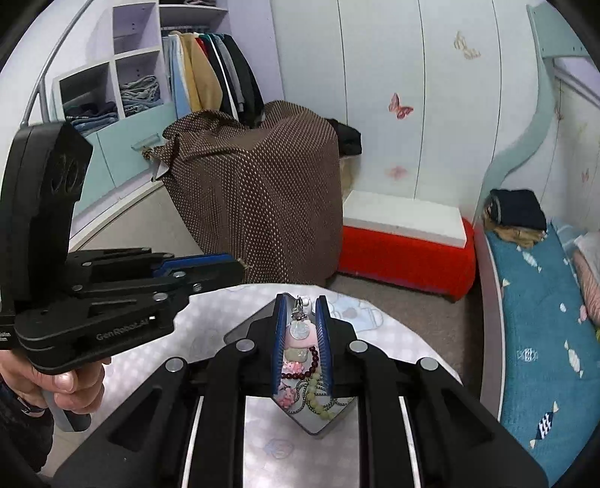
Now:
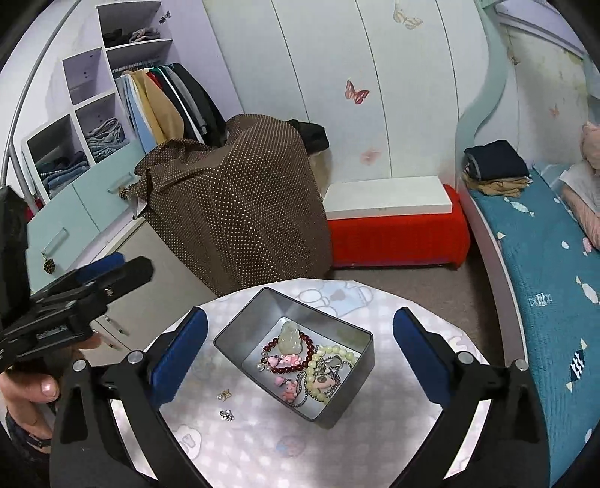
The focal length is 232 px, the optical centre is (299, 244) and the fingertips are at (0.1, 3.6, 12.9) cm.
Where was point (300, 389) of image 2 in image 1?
[298, 397]
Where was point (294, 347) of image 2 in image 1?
[300, 356]
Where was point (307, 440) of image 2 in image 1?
[295, 445]
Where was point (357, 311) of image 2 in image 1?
[365, 333]
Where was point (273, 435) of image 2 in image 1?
[263, 435]
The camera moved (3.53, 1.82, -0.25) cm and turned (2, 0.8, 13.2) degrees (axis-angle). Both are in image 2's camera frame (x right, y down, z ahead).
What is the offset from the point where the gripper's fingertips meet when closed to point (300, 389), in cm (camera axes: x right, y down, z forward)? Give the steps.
In image 1: (298, 397)
Lens distortion: too large to triangulate
Estimated depth ≈ 22.1 cm
Right of the camera ≈ 0.1 cm
Down from the camera ≈ 16.1 cm
From the fingertips = (right, down, depth) - fingertips = (0.1, 16.1, 22.1) - (0.1, 3.6, 12.9) = (0.0, 12.5, 9.2) cm
Is that point where the fingertips would close? no
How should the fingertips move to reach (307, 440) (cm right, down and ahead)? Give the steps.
In image 1: (295, 445)
Lens distortion: too large to triangulate
Estimated depth ≈ 17.3 cm
Right of the camera ≈ 0.8 cm
Down from the camera ≈ 19.9 cm
From the fingertips = (right, down, depth) - fingertips = (0.8, 19.9, 17.3) - (0.1, 3.6, 12.9) = (0.7, 16.3, 4.4) cm
Is that point where the fingertips would close? no
